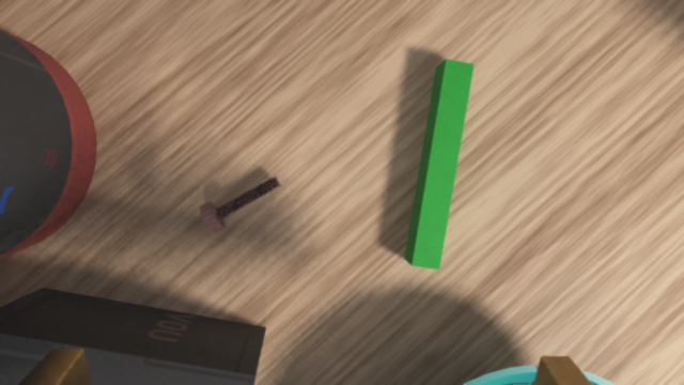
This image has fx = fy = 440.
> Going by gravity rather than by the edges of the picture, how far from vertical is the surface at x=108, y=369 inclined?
about 90 degrees
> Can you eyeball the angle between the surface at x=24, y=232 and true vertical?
about 0 degrees
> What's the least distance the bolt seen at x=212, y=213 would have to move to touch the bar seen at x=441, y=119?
about 44 millimeters
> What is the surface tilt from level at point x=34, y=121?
about 90 degrees
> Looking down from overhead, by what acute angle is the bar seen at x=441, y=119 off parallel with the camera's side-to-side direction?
about 81 degrees
